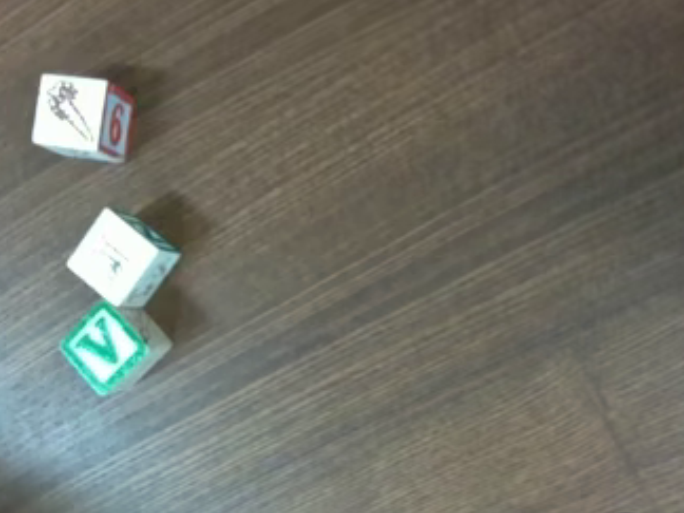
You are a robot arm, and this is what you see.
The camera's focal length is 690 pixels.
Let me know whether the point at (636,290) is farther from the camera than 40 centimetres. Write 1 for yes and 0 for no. 0
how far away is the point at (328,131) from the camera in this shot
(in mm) 297 millimetres, roughly.
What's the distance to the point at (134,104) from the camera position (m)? The depth is 0.306 metres.
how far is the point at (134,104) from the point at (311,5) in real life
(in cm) It's about 9.0 centimetres.
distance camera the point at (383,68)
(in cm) 29.6 centimetres, roughly.
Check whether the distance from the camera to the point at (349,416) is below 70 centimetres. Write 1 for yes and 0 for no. 1
